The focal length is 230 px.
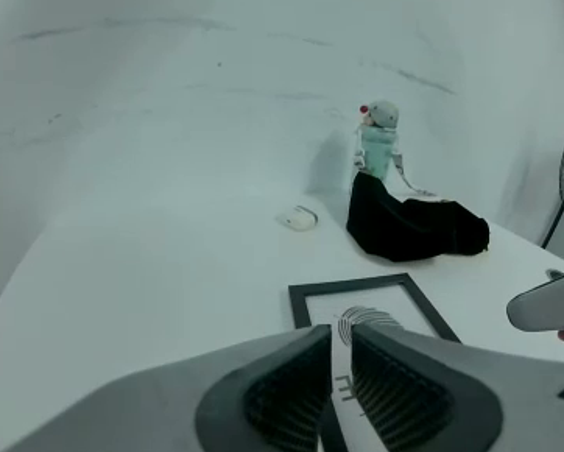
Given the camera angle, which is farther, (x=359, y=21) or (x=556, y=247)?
(x=556, y=247)

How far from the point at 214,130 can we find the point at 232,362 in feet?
1.282

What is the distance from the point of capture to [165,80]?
0.326 meters

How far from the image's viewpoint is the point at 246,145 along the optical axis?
0.425 metres

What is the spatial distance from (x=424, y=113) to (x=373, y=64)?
0.774 ft

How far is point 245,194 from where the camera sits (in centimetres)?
46.8

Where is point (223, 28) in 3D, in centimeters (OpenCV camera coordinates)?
(-10.9, -30.9, 31.2)

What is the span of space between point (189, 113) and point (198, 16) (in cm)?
15.5

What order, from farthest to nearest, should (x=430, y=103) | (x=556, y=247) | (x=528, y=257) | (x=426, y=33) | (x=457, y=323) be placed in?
(x=556, y=247), (x=430, y=103), (x=426, y=33), (x=528, y=257), (x=457, y=323)

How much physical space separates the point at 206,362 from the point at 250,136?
1.317ft

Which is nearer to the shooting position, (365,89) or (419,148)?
(365,89)

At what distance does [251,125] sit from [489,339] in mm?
476

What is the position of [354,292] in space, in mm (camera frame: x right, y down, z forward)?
(79, 75, 250)

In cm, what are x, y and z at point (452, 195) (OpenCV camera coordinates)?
(68.9, -12.0, 78.9)

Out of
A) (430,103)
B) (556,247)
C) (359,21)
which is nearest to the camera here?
(359,21)

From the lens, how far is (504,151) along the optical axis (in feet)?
2.757

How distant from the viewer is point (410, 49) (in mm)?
424

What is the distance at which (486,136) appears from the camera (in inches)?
28.10

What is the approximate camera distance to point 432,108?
535 mm

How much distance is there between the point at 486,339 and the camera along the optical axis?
0.182 meters

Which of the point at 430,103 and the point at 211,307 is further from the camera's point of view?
the point at 430,103

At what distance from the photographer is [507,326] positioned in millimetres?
189

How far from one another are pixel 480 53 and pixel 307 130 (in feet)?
2.360
